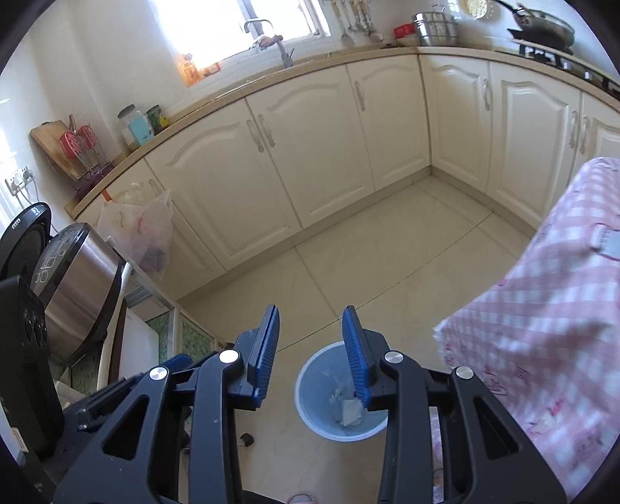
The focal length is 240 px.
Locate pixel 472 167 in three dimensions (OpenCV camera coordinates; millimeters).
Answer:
(810, -419, 925)

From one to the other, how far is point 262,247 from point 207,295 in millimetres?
405

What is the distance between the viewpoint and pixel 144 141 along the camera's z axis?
87.1 cm

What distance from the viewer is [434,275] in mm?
853

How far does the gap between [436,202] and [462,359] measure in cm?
101.4

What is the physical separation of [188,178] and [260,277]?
571mm

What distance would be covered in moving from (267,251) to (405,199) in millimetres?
772

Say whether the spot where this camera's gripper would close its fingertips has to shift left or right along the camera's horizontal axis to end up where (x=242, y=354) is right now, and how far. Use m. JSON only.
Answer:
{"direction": "left", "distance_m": 0.026}

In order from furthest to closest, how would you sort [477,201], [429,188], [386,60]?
[429,188], [477,201], [386,60]

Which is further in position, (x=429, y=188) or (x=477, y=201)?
(x=429, y=188)

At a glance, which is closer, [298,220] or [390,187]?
[298,220]

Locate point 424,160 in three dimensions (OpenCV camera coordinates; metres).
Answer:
(0.655, -0.525, 1.179)

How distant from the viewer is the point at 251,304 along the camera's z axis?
104.7 cm

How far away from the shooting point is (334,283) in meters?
0.987

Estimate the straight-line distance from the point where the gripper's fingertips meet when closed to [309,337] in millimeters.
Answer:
782

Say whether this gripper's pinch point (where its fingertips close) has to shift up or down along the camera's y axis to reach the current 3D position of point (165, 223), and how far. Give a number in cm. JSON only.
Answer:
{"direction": "up", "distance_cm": 14.5}

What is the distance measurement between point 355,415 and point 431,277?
591 mm

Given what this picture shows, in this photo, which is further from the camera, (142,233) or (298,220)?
(298,220)

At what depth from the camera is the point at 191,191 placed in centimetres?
82.9

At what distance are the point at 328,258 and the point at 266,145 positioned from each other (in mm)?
557

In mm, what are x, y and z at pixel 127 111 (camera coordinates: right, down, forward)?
(-945, -734, 810)

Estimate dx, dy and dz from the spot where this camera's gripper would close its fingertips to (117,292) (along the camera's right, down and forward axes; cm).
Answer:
(-39.7, 4.7, 24.5)

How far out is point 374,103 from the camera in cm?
87.6

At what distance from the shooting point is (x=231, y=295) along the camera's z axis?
111.9cm

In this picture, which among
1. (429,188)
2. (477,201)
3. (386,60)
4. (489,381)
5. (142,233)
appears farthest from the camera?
(429,188)

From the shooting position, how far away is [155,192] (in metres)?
0.762

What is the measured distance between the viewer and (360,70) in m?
0.760
